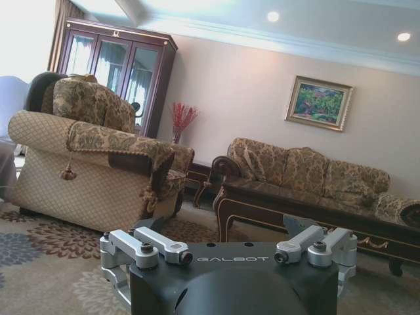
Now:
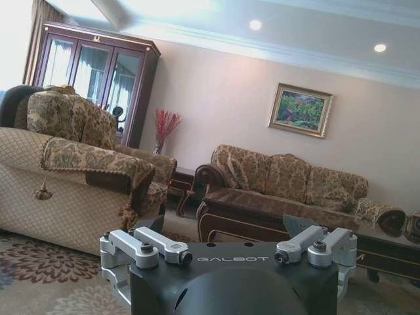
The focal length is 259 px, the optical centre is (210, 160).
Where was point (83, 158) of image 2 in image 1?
[106, 140]
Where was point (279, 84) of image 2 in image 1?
[297, 77]
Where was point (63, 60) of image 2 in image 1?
[84, 55]
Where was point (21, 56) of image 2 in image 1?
[45, 52]
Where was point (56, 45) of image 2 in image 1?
[77, 41]
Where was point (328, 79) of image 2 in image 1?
[347, 71]
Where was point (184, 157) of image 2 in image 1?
[200, 150]
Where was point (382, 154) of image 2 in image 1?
[405, 148]
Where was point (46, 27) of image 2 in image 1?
[69, 24]
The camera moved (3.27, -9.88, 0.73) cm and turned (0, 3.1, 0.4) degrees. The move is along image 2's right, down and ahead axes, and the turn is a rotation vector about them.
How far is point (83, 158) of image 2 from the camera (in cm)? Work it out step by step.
In image 1: (106, 140)
Lens distortion: small
With the camera's turn undone = (106, 140) rotated by (0, -3.1, -0.4) degrees = (89, 140)
Shift in y = 140 − 158 = -18 px
Pixels from centre = 140 − 160 = -20 px
Depth = (focal length × move down − pixels from centre × move ahead) / shift = (259 × (-9.88) − (-20) × 0.73) / (-18) = (-2558.92 − (-14.6)) / (-18) = -2544.32 / (-18) = 141.4 cm
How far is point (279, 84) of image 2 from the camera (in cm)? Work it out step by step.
In image 1: (297, 77)
Lens distortion: small
With the camera's turn undone = (297, 77) rotated by (0, -3.1, -0.4) degrees = (281, 78)
Shift in y = 78 − 84 = -6 px, too small to triangulate
Depth by eye ≈ 368.7 cm
